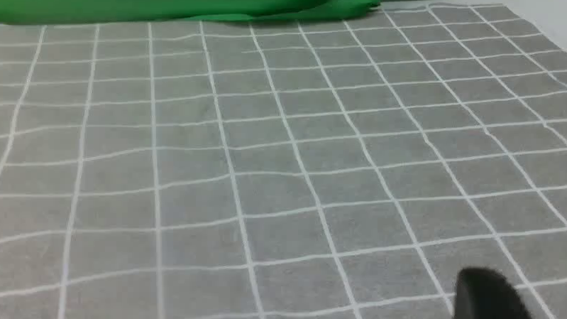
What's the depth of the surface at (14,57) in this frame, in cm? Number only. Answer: 53.2
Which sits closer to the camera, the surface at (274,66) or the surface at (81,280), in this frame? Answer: surface at (81,280)
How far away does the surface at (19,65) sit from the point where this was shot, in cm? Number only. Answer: 52.1
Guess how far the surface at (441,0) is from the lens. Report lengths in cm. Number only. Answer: 68.2
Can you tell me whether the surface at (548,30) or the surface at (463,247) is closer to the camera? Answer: surface at (463,247)
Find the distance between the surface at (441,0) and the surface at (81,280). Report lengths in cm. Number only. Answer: 50.0
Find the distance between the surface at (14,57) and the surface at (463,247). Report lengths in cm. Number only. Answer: 38.7
